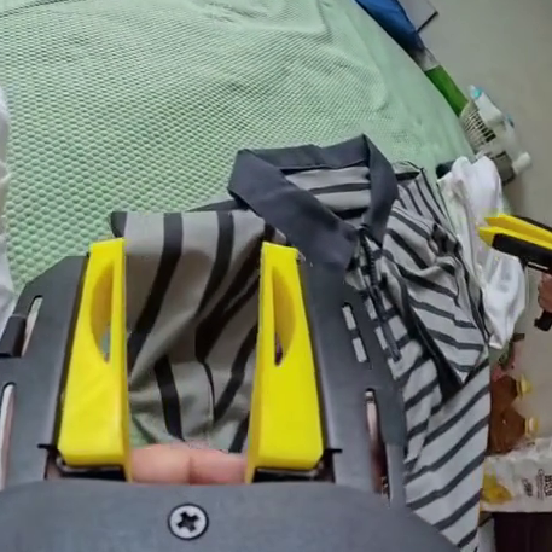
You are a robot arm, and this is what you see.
[request] Is the spot at <214, 69> at less than 80 cm from the camera?
[A] Yes
[B] No
[reply] [A] Yes
[request] Is the spot at <422, 416> at less than 70 cm from the camera?
[A] No
[B] Yes
[reply] [B] Yes
[request] Is the spot at <263, 96> at less than 30 cm from the camera?
[A] Yes
[B] No
[reply] [B] No
[request] Is the spot at <162, 128> at less than 10 cm from the camera?
[A] Yes
[B] No
[reply] [B] No
[request] Is the spot at <96, 163> at less than 50 cm from the camera?
[A] No
[B] Yes
[reply] [B] Yes
[request] Is the spot at <79, 387> at less than 4 cm from the camera?
[A] No
[B] Yes
[reply] [A] No
[request] If you measured straight from the spot at <79, 387> to the spot at <459, 231> with a ruler, what would you get?
[A] 34.5 cm
[B] 60.0 cm
[reply] [B] 60.0 cm
